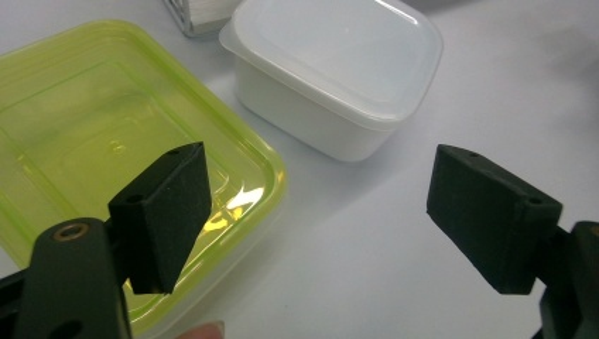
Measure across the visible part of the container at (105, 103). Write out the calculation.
Real span: about 14.3 cm
Opposite edges: (21, 266), (193, 77)
Apparent span = sqrt((193 - 21)^2 + (266 - 77)^2) = 256 px
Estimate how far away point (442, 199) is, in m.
0.096
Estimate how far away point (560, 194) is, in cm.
25.7
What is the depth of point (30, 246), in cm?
16.1
